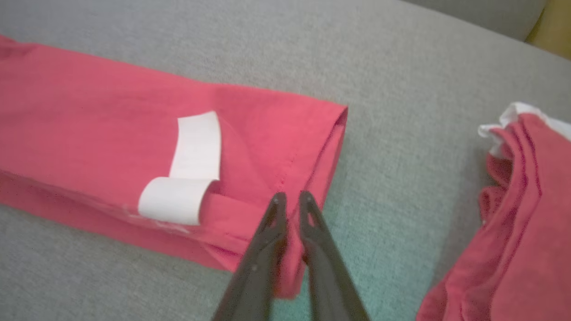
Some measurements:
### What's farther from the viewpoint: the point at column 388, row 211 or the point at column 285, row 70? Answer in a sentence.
Of the point at column 388, row 211 and the point at column 285, row 70, the one farther from the camera is the point at column 285, row 70.

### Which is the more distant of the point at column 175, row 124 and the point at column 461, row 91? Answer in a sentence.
Between the point at column 175, row 124 and the point at column 461, row 91, the greater distance from the camera belongs to the point at column 461, row 91.

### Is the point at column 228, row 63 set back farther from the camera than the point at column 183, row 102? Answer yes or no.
yes

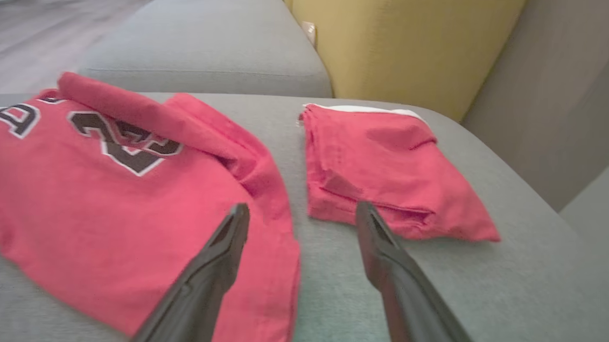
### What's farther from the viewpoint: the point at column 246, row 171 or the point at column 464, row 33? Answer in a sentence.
Of the point at column 246, row 171 and the point at column 464, row 33, the one farther from the camera is the point at column 464, row 33.

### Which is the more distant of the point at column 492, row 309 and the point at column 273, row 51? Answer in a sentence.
Between the point at column 492, row 309 and the point at column 273, row 51, the greater distance from the camera belongs to the point at column 273, row 51.

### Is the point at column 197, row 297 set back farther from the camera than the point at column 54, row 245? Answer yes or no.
no

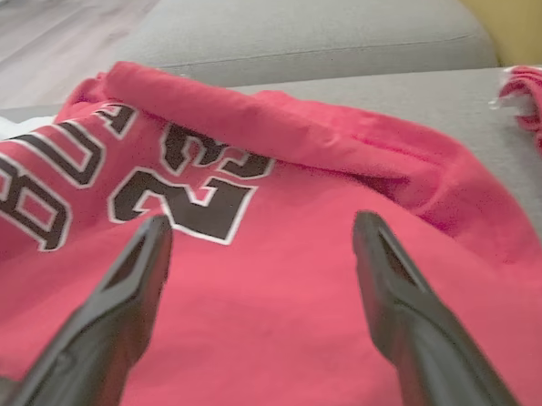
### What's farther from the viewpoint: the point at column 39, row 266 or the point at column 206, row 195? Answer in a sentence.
Of the point at column 39, row 266 and the point at column 206, row 195, the one farther from the camera is the point at column 206, row 195.

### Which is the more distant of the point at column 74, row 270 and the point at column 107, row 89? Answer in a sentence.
Between the point at column 74, row 270 and the point at column 107, row 89, the greater distance from the camera belongs to the point at column 107, row 89.

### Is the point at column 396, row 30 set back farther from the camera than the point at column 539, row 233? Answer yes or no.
yes

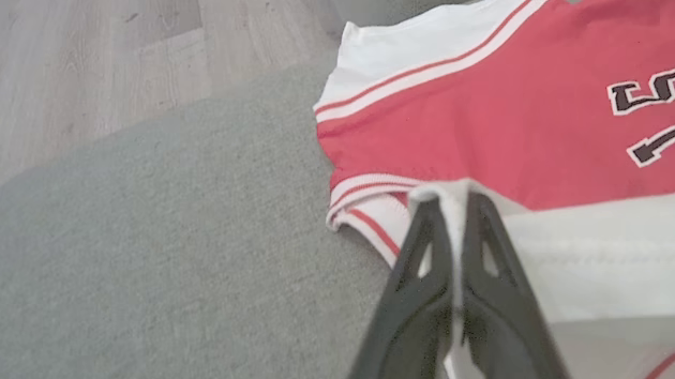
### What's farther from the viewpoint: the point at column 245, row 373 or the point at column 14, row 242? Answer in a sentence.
Of the point at column 245, row 373 and the point at column 14, row 242, the one farther from the camera is the point at column 14, row 242.

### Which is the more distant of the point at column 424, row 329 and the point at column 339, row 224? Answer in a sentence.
Between the point at column 424, row 329 and the point at column 339, row 224, the greater distance from the camera belongs to the point at column 339, row 224.

